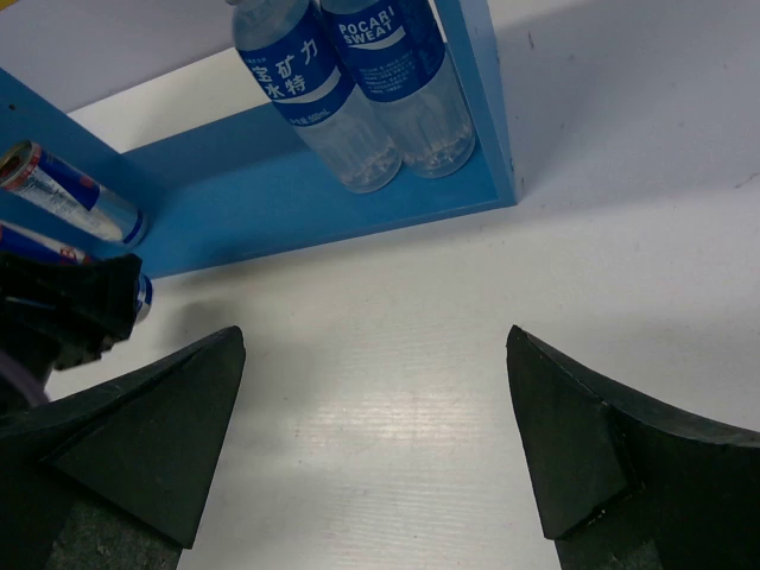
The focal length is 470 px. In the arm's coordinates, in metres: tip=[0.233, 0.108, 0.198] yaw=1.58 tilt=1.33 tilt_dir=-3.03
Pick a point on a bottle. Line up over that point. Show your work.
Bottle: pixel (280, 38)
Spot straight below the gripper: (499, 422)
Offset right in the image ≈ -0.080 m
Offset up in the image ≈ 0.210 m
Image right, in the arm's axes = (cos(yaw), sin(yaw)) = (cos(1.58), sin(1.58)) = (-0.009, 1.000)
Image up, in the arm's axes = (-sin(yaw), cos(yaw)) = (-1.000, -0.009)
Move = offset right * image right + offset up * image up = -0.080 * (-0.009, 1.000) + 0.210 * (-1.000, -0.009) = (-0.209, -0.082) m
Goal = tip + move = (0.233, 0.108) + (-0.209, -0.082) = (0.024, 0.026) m
Length of the move = sqrt((-0.209)^2 + (-0.082)^2) = 0.225 m
Lined up before moving (within 0.02 m)? 0.225 >= 0.02, so no
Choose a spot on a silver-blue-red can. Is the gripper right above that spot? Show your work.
Silver-blue-red can: pixel (36, 175)
Spot straight below the gripper: (499, 422)
Offset right in the image ≈ -0.374 m
Offset up in the image ≈ 0.218 m
Image right, in the arm's axes = (cos(yaw), sin(yaw)) = (cos(1.58), sin(1.58)) = (-0.009, 1.000)
Image up, in the arm's axes = (-sin(yaw), cos(yaw)) = (-1.000, -0.009)
Move = offset right * image right + offset up * image up = -0.374 * (-0.009, 1.000) + 0.218 * (-1.000, -0.009) = (-0.215, -0.376) m
Goal = tip + move = (0.233, 0.108) + (-0.215, -0.376) = (0.018, -0.268) m
Length of the move = sqrt((-0.215)^2 + (-0.376)^2) = 0.433 m
Lined up (within 0.02 m)? 0.433 >= 0.02, so no
